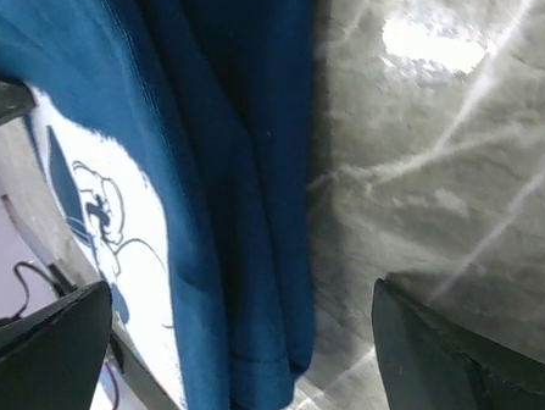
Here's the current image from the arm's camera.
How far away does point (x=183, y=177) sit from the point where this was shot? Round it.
12 centimeters from the camera.

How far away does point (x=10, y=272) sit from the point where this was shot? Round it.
87 centimeters from the camera.

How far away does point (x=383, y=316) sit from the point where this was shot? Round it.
14 centimeters from the camera.

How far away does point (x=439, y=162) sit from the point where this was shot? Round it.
11 centimeters from the camera.

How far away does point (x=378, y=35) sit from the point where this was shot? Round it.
11 centimeters from the camera.

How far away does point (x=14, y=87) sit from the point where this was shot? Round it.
26 centimeters from the camera.

